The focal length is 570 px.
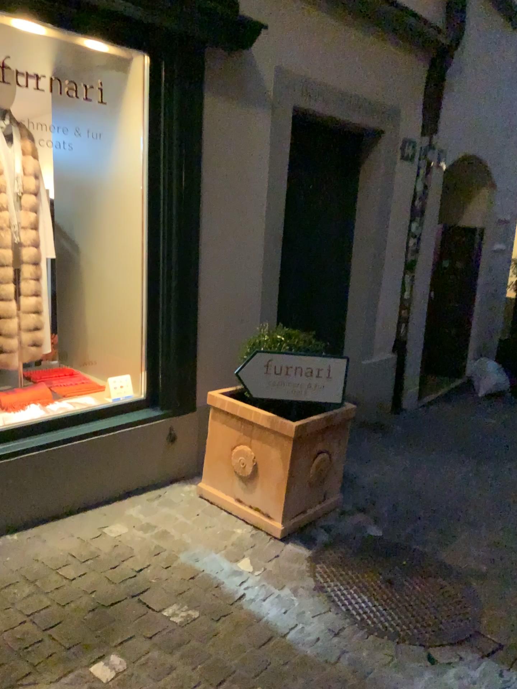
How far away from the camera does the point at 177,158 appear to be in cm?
286

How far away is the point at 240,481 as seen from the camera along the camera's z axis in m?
2.79

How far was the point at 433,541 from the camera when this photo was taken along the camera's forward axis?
2812mm

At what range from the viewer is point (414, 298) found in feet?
16.1

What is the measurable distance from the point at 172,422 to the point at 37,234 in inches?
47.4

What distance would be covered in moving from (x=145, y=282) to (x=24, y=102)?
1023 millimetres

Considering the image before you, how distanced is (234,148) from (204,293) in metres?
0.81

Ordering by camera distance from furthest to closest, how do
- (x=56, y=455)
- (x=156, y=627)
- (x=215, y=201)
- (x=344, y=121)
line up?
(x=344, y=121) → (x=215, y=201) → (x=56, y=455) → (x=156, y=627)

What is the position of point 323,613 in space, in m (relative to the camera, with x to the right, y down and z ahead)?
(0.25, 1.05, 2.16)

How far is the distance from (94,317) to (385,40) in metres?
2.73

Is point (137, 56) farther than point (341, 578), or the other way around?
point (137, 56)

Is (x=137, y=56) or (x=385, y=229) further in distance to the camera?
(x=385, y=229)

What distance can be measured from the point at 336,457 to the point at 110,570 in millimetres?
1206

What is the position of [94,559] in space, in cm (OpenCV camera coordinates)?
(-66, 90, 230)

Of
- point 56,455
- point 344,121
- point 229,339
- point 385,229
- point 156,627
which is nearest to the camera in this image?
point 156,627

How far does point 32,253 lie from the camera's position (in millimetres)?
2920

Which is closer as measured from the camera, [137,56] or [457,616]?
[457,616]

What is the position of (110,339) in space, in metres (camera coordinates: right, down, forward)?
(-0.94, 0.01, 3.64)

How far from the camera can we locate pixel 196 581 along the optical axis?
224 cm

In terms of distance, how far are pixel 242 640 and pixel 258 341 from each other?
1.34m

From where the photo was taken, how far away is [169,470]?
124 inches

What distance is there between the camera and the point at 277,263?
3695 mm

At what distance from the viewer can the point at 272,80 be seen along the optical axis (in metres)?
3.24
